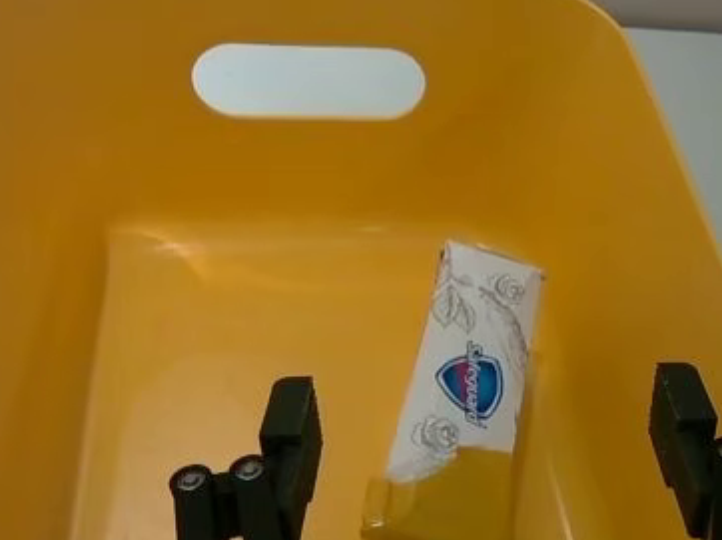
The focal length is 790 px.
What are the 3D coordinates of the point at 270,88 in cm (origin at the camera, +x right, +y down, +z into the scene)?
(-4.0, -8.3, 37.1)

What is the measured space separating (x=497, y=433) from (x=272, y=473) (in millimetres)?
111

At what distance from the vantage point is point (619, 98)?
245 millimetres

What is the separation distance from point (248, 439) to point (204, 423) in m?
0.016

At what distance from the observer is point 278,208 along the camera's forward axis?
32.2 cm

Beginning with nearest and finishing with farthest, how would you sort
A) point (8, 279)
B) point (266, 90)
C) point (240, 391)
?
point (8, 279), point (240, 391), point (266, 90)

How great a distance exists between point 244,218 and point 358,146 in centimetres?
5.6

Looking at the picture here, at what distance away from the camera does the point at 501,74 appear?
0.273m

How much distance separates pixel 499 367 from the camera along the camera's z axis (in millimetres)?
257

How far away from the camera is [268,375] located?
290 mm

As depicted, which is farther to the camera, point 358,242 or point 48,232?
point 358,242

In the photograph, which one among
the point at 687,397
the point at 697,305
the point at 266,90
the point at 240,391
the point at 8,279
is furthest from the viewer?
the point at 266,90

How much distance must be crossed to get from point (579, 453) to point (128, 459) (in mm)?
155

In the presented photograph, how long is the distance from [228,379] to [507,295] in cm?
10.4

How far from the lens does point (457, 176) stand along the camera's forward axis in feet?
1.028

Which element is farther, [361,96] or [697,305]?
[361,96]

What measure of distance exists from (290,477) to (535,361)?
0.165 m

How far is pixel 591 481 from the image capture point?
26.7 cm

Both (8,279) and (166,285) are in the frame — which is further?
(166,285)

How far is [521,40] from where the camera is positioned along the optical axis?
26.0 centimetres

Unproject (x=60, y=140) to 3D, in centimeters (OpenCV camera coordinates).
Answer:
(-9.8, -4.3, 27.5)

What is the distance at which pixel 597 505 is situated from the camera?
0.860 ft

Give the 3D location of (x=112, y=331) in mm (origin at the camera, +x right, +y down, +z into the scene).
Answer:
(-88, 23, 295)
